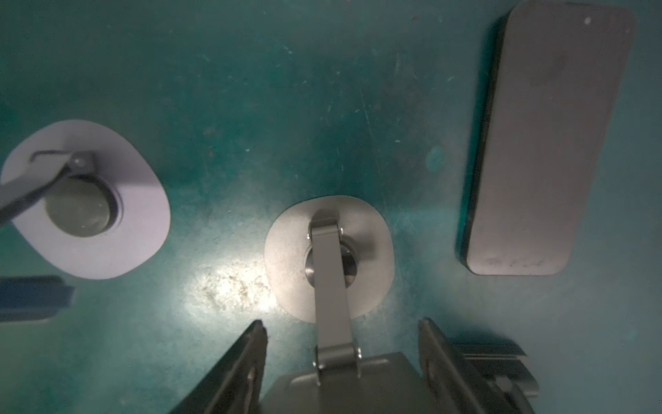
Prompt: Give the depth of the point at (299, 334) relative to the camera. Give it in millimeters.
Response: 162 mm

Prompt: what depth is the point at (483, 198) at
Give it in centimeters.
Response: 14.5 cm

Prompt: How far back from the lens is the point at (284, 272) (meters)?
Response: 0.151 m

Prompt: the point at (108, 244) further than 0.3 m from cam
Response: no

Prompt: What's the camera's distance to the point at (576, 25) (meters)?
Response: 0.128 m

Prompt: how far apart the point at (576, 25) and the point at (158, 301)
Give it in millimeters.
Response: 291 mm

